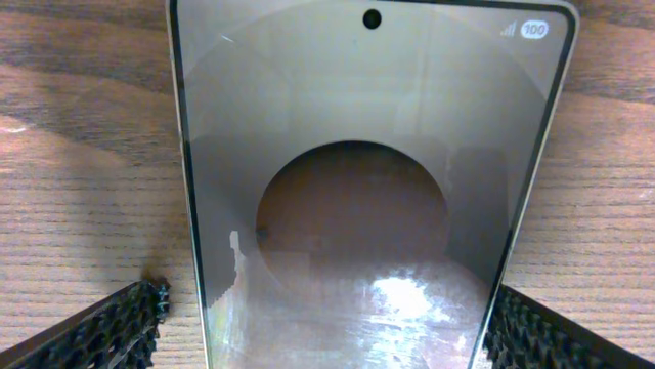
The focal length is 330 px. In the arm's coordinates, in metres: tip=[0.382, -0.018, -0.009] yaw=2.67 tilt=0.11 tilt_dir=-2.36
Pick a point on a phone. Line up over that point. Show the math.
Phone: at (369, 122)
Going straight down, the gripper lands at: (326, 302)
Gap right in the picture ≈ 0.009 m
Gap up in the picture ≈ 0.053 m
Picture right, in the arm's axes = (cos(yaw), sin(yaw)) = (cos(2.67), sin(2.67)) = (-0.891, 0.454)
Picture up, in the arm's axes = (-sin(yaw), cos(yaw)) = (-0.454, -0.891)
Move = gap right × picture right + gap up × picture up = 0.009 × (-0.891, 0.454) + 0.053 × (-0.454, -0.891) = (-0.032, -0.043) m
Target = tip + move = (0.382, -0.018) + (-0.032, -0.043) = (0.350, -0.061) m
Length of the move = √((-0.032)² + (-0.043)²) = 0.054 m
Lined up already (within 0.02 m)? 0.054 ≥ 0.02, so no
